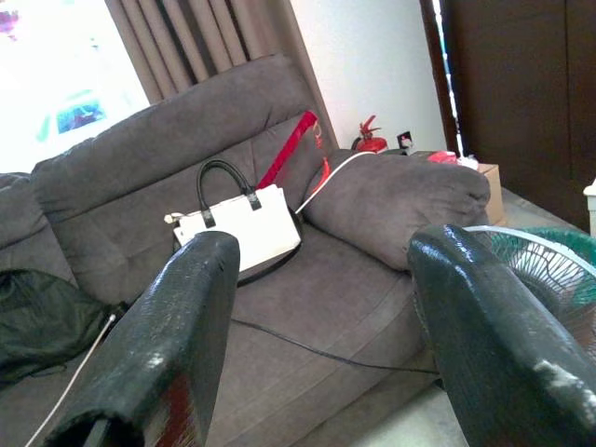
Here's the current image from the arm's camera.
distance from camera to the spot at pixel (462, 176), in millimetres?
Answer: Roughly 797 millimetres.
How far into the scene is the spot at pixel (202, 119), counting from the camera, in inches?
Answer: Roughly 44.5 inches.
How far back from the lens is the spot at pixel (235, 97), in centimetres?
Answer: Roughly 115.2 centimetres.
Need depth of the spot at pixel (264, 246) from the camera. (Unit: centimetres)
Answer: Roughly 98.8 centimetres.
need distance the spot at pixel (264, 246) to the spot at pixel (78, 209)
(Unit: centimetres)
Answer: Roughly 55.5 centimetres.
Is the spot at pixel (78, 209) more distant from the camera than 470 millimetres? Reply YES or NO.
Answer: YES.
